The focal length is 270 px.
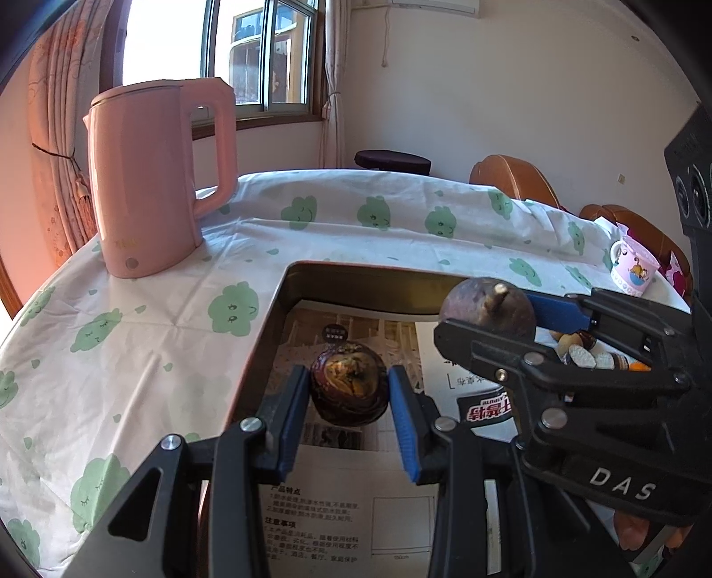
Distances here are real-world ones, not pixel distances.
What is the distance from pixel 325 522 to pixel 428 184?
0.400 m

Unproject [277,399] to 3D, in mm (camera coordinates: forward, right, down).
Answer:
(93, -26, 35)

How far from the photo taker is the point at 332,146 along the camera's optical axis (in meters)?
1.983

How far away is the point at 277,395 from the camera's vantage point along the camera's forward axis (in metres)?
0.095

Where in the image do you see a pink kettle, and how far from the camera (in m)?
[156,178], 0.206 m

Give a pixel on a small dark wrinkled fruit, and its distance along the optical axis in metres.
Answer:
(348,383), 0.108 metres

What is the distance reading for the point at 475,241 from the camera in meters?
0.342

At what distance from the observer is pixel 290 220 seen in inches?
12.87

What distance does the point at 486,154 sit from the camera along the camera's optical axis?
1912mm

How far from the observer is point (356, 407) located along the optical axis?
10.8 cm

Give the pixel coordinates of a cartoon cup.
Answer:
(632, 267)

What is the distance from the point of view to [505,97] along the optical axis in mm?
1518

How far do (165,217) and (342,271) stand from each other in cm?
20.9

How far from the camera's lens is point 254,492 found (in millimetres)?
54

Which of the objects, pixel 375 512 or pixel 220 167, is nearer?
pixel 375 512

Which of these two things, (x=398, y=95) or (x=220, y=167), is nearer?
(x=220, y=167)

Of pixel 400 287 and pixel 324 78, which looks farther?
pixel 324 78

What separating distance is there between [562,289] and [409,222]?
0.227 m

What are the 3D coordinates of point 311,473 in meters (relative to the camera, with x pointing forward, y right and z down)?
(0.120, -0.019, 0.087)

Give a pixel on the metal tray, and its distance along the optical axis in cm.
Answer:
[356, 274], 19.5 cm

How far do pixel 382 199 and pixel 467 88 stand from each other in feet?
7.599
